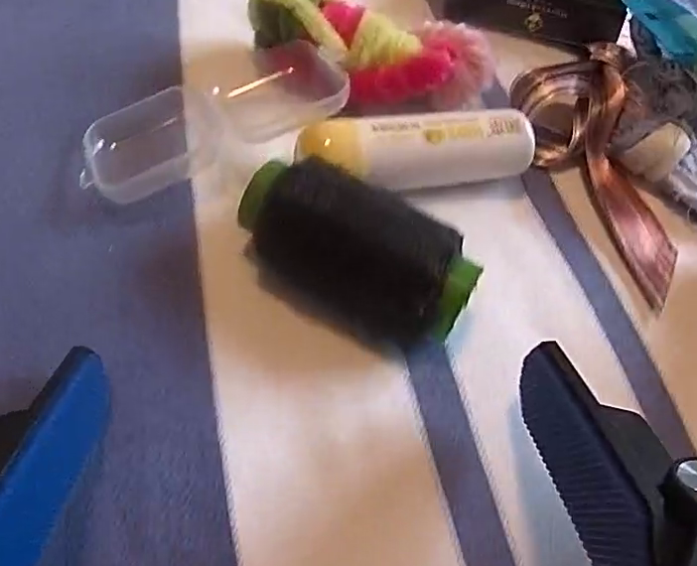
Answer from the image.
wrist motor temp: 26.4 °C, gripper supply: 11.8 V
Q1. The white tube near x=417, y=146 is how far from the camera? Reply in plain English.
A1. About 6.0 inches from the camera.

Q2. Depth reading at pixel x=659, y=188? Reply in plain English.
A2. I'd say 6.9 inches.

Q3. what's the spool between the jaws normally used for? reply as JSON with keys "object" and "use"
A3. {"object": "spool of thread", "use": "sewing or stitching fabric"}

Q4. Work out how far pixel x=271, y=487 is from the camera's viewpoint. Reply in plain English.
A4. It's roughly 4.6 inches from the lens.

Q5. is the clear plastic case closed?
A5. No, it's open.

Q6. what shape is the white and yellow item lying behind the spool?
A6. It's a long cylinder with a rounded end.

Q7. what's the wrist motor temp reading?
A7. The wrist motor temp is 26.4 °C.

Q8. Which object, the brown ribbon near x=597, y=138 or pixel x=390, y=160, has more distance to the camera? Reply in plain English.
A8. The brown ribbon near x=597, y=138 is farther.

